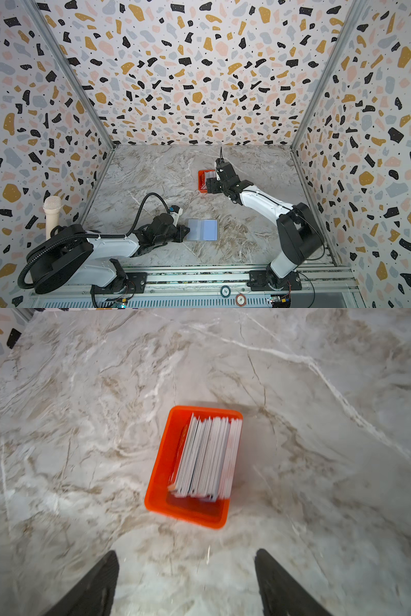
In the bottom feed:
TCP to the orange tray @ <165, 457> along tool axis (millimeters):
143
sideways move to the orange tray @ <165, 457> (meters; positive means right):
-0.025
